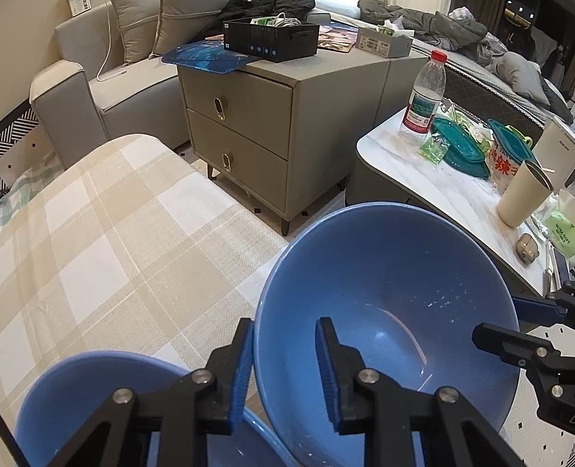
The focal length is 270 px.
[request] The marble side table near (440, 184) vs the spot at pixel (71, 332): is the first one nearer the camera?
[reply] No
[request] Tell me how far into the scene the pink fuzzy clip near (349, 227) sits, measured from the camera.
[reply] No pink fuzzy clip in this image
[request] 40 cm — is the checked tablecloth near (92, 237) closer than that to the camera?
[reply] Yes
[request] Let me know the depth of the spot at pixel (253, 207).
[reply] 86.9 cm
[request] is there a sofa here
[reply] Yes
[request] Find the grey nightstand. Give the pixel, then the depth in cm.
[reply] (241, 111), 53.2 cm
